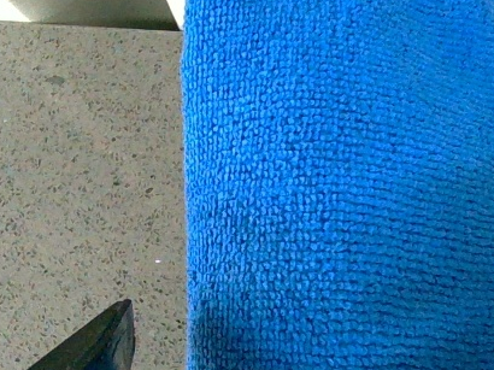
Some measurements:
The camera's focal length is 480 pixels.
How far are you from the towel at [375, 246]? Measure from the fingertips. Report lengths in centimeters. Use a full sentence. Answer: From the end effector fingertips to the towel it is 2 cm.
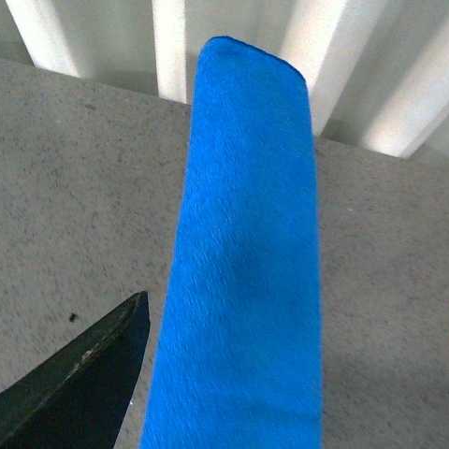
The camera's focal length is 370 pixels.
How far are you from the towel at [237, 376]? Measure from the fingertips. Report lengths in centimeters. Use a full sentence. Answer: From the end effector fingertips to the towel it is 11 cm.
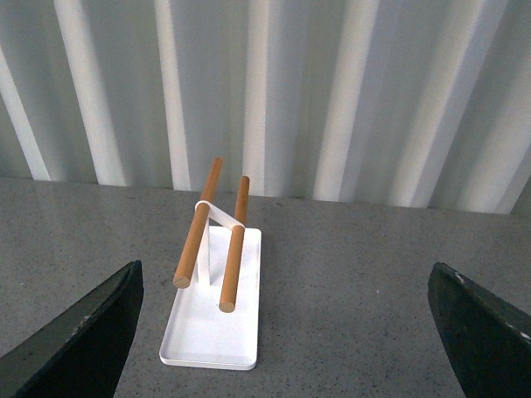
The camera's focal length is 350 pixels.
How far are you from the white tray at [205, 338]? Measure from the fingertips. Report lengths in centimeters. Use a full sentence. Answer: From the end effector fingertips to the white tray it is 33 cm.
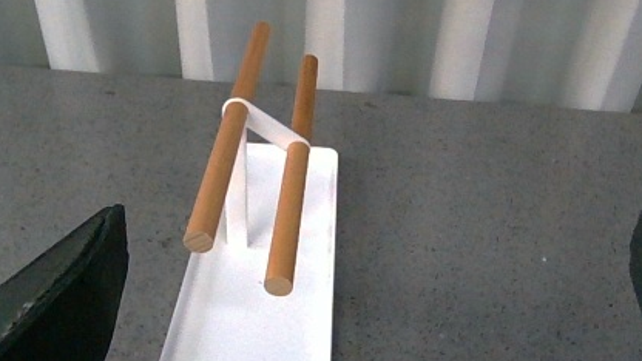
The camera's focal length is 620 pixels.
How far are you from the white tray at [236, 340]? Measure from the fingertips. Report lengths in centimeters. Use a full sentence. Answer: From the end effector fingertips to the white tray it is 33 cm.
